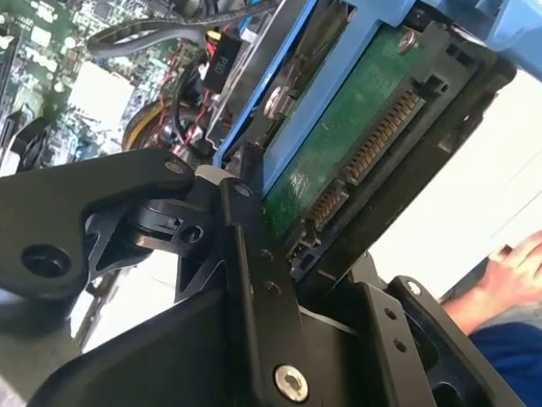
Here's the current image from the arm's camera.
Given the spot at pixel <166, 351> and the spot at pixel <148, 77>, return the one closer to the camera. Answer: The spot at pixel <166, 351>
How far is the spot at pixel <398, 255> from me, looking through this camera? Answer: 18.8 in
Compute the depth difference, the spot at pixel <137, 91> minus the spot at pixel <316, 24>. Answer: 7.5 in
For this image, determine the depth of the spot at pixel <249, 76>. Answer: 8.6 in
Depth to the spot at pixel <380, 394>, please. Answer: 3.1 in
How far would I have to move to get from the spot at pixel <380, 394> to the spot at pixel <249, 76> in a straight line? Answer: 7.0 in
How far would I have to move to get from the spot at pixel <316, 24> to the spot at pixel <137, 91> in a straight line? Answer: 9.2 in
